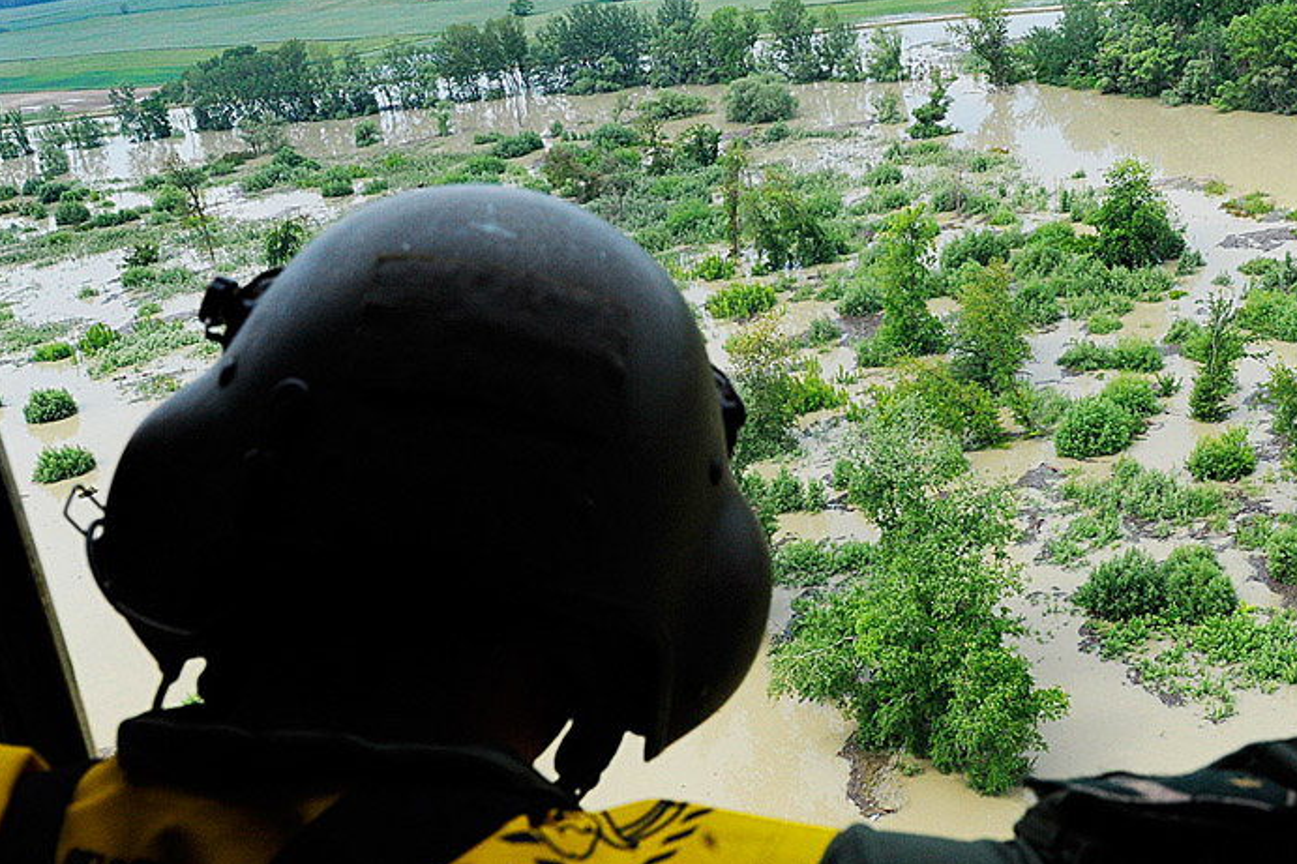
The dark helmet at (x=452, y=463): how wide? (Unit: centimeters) 26.2 centimeters
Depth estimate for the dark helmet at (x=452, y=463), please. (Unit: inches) 25.3 inches
